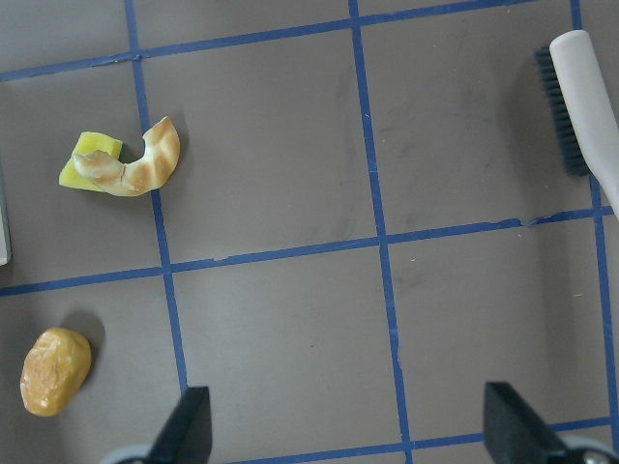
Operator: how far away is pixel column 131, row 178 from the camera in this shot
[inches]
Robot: Looks like 18.5 in.
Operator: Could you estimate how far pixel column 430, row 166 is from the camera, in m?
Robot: 0.495 m.
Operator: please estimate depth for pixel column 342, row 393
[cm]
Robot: About 51.4 cm from the camera.
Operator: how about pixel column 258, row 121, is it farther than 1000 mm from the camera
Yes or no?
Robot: no
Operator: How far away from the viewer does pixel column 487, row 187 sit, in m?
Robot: Roughly 0.496 m.
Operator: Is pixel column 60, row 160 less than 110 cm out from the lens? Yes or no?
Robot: yes
